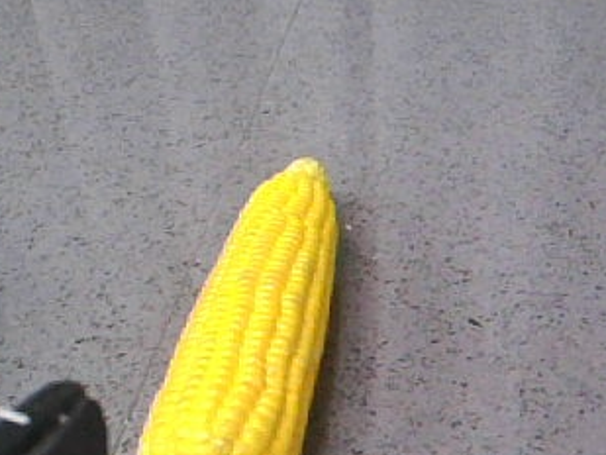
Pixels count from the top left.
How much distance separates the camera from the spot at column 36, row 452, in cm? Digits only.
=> 10.1
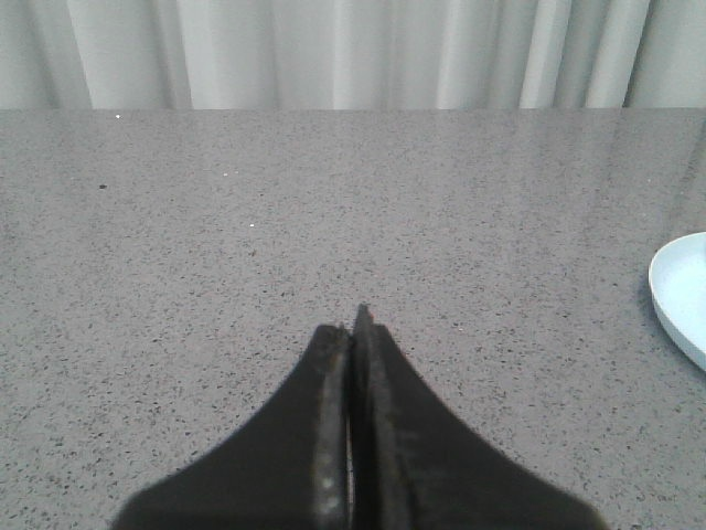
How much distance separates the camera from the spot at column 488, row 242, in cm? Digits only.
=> 43.5
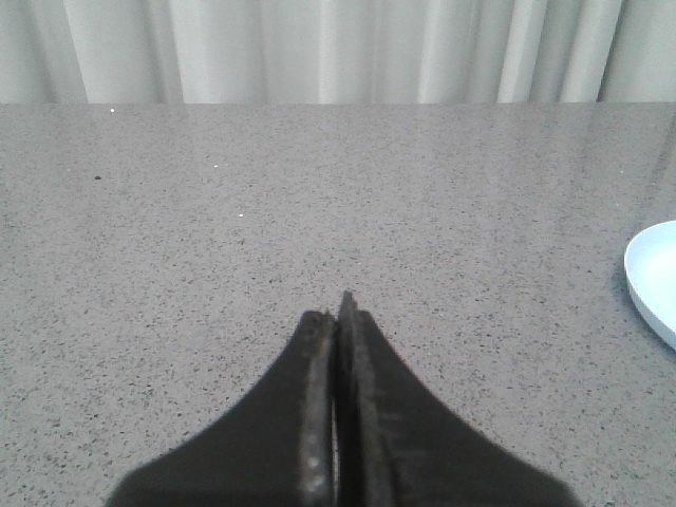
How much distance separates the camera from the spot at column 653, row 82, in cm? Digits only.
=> 69.9
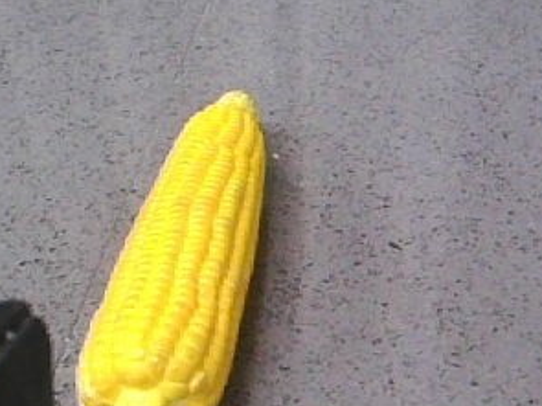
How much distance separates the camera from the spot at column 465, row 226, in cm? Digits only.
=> 39.7
